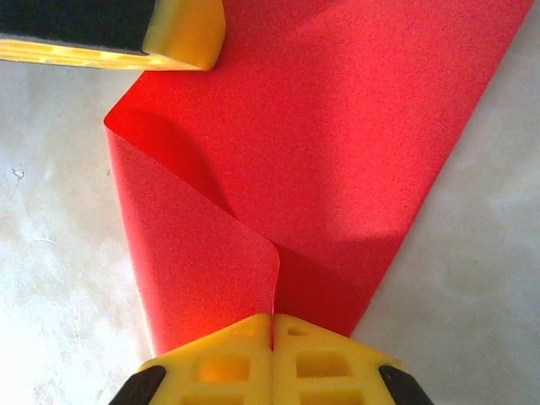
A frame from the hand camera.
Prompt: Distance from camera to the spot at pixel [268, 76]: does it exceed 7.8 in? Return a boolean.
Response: false

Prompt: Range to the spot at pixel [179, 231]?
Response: 4.2 in

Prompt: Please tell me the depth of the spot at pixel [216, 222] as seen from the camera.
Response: 4.0 in

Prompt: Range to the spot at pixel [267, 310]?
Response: 3.8 in

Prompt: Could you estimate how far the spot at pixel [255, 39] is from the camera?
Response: 4.0 in

